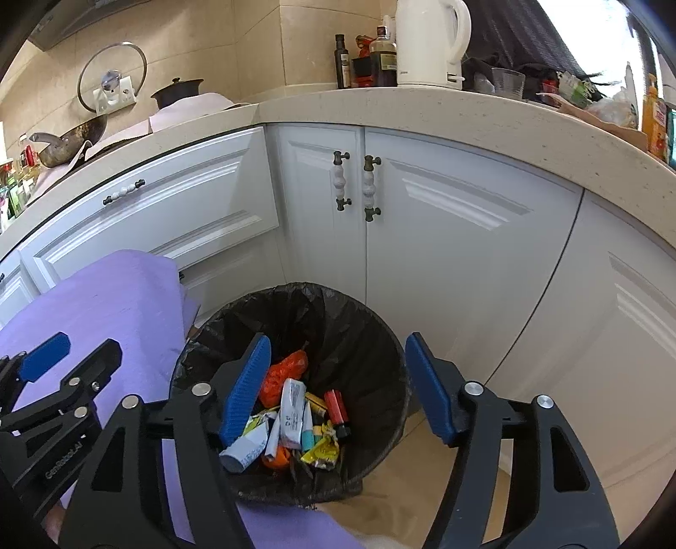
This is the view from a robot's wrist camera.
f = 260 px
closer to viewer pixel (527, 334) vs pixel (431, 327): Pixel (527, 334).
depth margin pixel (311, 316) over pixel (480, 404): 30.2 centimetres.
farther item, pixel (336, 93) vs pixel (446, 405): Pixel (336, 93).
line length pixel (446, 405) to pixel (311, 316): 30.6 centimetres.
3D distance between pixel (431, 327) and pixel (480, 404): 43.4 centimetres.
